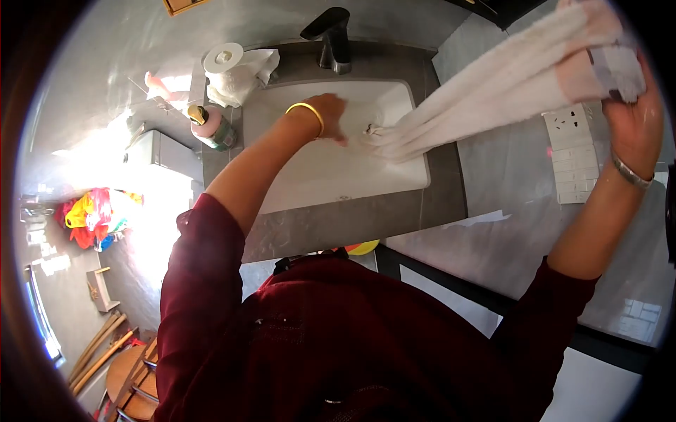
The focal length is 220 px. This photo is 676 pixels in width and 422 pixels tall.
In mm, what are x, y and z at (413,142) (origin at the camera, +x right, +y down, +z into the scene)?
(120, -137, 389)

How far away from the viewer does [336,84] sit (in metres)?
0.555

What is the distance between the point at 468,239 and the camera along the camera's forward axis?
0.516 meters

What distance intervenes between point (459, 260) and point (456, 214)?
163 mm

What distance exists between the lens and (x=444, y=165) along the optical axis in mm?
485

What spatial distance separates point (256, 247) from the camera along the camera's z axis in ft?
1.315

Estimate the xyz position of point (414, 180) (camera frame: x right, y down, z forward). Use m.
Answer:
(0.155, -0.081, 0.515)

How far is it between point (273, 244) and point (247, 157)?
21.8cm

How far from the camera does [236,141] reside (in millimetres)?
386

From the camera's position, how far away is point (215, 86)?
33.0 centimetres

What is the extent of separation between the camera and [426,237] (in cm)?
75.5

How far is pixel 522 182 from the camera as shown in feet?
1.058

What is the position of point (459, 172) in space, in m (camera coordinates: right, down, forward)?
(0.273, -0.104, 0.497)

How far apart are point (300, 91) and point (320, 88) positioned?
0.202 feet

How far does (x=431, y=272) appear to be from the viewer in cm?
71.3

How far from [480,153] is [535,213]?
0.190 meters
